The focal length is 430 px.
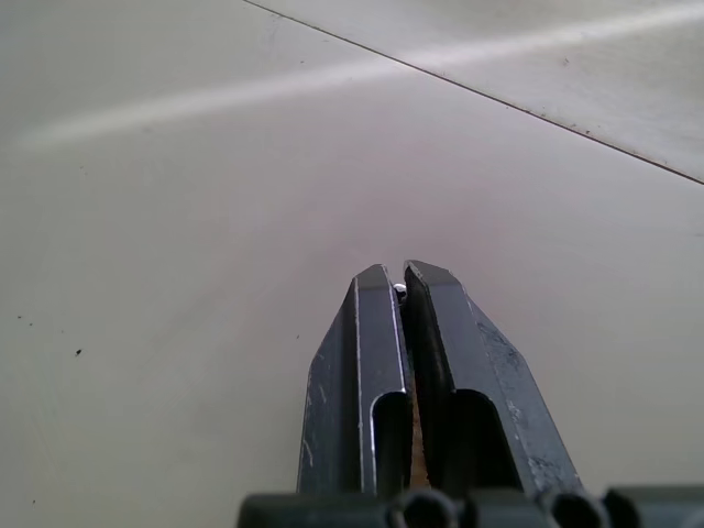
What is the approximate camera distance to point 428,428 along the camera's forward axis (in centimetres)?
6.9

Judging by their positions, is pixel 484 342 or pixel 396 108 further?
pixel 396 108

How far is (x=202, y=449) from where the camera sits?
0.312 feet

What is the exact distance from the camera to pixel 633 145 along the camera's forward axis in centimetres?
13.8

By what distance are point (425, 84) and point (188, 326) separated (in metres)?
0.12

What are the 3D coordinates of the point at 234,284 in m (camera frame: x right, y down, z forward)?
(-0.033, 0.006, 0.120)

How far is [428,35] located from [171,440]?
176 mm

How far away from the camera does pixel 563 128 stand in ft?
0.47

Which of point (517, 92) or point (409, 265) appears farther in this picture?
point (517, 92)

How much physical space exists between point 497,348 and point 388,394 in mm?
20

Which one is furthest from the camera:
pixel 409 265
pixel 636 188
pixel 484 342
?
pixel 636 188

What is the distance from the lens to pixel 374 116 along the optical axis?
0.508ft

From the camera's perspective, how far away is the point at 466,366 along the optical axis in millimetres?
64

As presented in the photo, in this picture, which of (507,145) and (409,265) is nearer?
(409,265)

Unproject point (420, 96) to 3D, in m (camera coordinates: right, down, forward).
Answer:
(0.025, -0.061, 0.159)

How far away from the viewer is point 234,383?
0.336ft

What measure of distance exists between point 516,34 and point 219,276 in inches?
6.08

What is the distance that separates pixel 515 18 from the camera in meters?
0.18

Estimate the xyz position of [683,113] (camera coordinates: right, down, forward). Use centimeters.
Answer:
(11.2, -5.0, 14.3)

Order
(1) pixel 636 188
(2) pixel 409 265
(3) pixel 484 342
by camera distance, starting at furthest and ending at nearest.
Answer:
(1) pixel 636 188 > (2) pixel 409 265 > (3) pixel 484 342

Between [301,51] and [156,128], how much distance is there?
0.07m

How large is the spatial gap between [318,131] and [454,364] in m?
0.11

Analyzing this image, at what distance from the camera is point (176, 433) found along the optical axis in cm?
9.8
